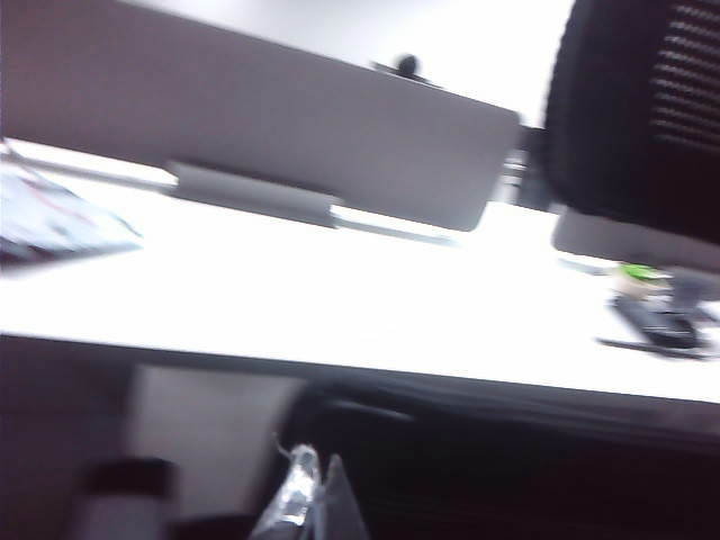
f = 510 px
What is the distance between the table at (x=339, y=305) and the surface at (x=14, y=164), measured point to point?
[A] 68.0 cm
[B] 35.5 cm
[C] 18.5 cm
A

Work out how far the grey divider panel at (x=282, y=125) is from the surface at (x=426, y=259).
[A] 90.1 cm
[B] 188.3 cm
[C] 43.1 cm
C

Between the grey divider panel at (x=282, y=125) and the table at (x=339, y=305), which is nearer the lens?
[A] the table
[B] the grey divider panel
A

Depth to the surface at (x=280, y=42), please.
[A] 321.0 cm
[B] 183.3 cm
[C] 59.7 cm
[D] 104.6 cm
D

Hey, which is nearer the camera, the surface at (x=14, y=164) or the surface at (x=99, y=342)?
[A] the surface at (x=14, y=164)
[B] the surface at (x=99, y=342)
B

